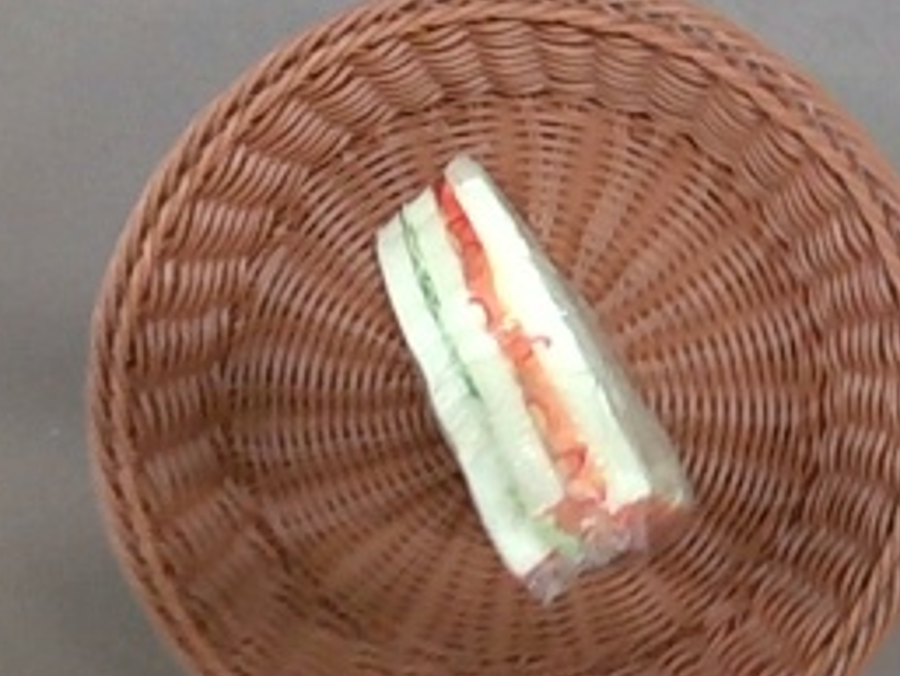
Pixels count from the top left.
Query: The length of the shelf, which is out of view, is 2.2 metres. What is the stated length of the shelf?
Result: The stated length of the shelf is 2.2 metres.
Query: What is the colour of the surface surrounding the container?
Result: Grey.
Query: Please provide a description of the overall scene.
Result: A wrapped sandwich with visible layers of white bread and red and green filling lies inside a round, brown wicker basket. The basket rests on a plain grey surface and occupies most of the view.
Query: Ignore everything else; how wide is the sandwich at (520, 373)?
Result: 57 mm
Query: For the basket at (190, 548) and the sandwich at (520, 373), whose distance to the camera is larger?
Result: the basket
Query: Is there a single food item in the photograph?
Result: Yes, there is.
